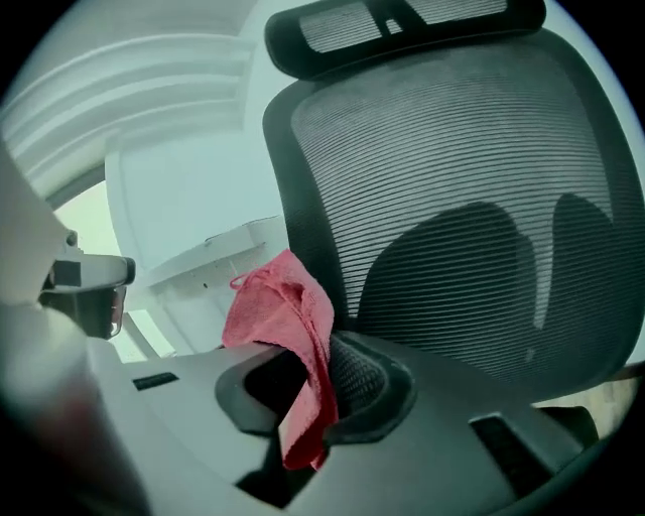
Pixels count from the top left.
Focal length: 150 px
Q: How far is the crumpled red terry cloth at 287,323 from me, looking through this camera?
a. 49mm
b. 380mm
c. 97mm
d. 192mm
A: c.
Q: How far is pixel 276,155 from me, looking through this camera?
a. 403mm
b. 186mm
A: b.
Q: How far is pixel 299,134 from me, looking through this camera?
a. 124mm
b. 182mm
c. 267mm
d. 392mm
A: b.
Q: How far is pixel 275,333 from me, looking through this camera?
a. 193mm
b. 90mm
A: b.
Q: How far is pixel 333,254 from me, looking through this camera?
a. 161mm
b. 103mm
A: a.
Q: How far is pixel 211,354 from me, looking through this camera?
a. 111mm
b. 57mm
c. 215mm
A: b.
